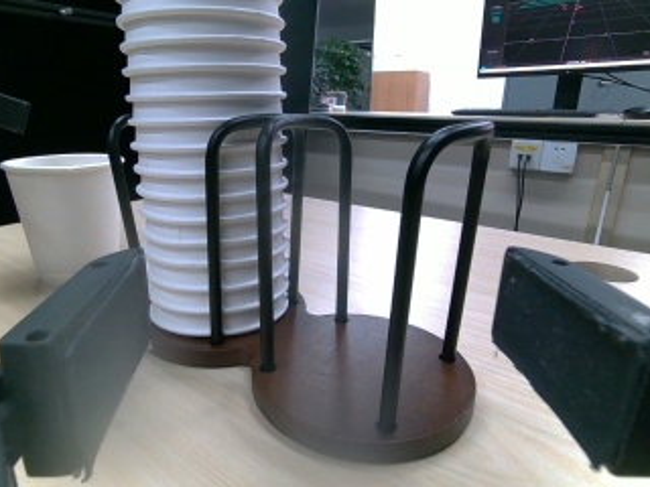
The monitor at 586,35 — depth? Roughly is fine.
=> 158 centimetres
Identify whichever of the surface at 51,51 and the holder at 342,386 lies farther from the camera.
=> The surface at 51,51
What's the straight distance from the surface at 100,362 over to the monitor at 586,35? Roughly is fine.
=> 191 centimetres
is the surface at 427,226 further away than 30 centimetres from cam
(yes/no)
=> Yes
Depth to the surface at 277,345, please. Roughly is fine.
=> 23 centimetres
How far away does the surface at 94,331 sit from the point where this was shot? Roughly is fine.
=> 7 centimetres
